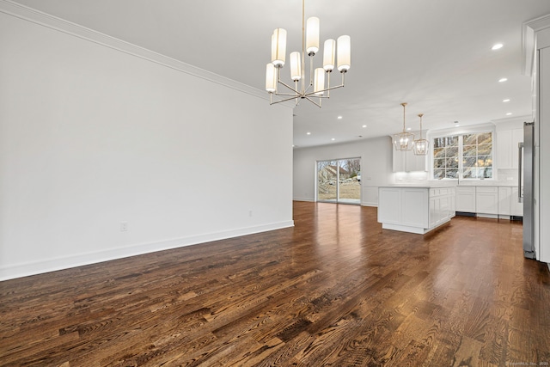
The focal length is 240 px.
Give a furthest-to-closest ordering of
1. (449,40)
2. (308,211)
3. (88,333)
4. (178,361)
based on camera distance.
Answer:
(308,211) > (449,40) > (88,333) > (178,361)

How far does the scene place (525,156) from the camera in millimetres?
3266

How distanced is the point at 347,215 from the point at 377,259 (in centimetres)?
427

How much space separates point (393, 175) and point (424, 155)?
137 centimetres

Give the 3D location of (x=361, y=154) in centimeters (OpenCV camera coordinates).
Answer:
(366, -124, 1015)

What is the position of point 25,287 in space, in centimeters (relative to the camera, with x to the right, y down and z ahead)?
(-239, 100, 229)

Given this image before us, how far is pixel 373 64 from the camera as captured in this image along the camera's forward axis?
12.1 feet

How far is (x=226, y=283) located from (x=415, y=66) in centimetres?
410

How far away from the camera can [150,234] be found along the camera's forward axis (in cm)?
340

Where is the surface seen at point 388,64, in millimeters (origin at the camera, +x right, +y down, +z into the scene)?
(1719, -1817, 3643)

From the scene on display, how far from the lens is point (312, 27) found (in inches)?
83.4

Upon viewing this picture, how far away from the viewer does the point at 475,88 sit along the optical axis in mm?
4527

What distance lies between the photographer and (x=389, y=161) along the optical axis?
30.6ft

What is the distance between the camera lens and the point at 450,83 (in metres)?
4.34

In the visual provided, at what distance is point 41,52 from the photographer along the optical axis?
8.68ft

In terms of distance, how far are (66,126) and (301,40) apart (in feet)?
9.80

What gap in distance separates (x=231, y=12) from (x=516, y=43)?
3607mm

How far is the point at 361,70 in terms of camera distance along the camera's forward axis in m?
3.84

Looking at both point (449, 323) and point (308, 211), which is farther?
point (308, 211)

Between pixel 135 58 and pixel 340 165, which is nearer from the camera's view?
pixel 135 58

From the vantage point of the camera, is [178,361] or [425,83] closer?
[178,361]

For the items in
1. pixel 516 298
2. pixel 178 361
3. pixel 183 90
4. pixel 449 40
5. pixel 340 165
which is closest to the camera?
pixel 178 361

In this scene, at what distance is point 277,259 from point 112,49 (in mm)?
3447
